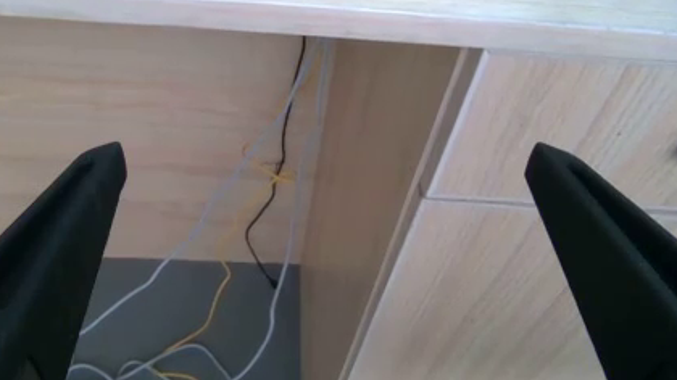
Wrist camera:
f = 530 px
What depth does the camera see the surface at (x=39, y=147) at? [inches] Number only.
37.0
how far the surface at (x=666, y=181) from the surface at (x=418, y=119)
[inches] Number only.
8.6
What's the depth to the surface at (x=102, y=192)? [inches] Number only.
4.4
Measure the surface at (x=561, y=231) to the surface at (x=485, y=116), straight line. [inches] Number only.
10.5
